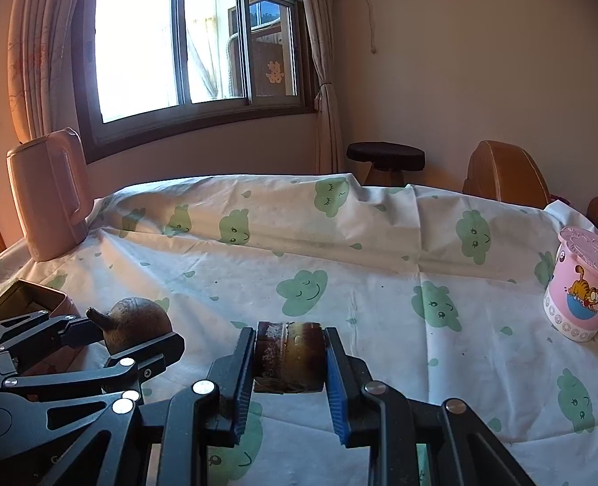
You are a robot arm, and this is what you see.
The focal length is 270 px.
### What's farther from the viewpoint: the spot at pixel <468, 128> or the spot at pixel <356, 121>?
the spot at pixel <356, 121>

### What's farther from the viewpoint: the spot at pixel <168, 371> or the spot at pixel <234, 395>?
the spot at pixel <168, 371>

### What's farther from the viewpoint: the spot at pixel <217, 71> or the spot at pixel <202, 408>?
the spot at pixel <217, 71>

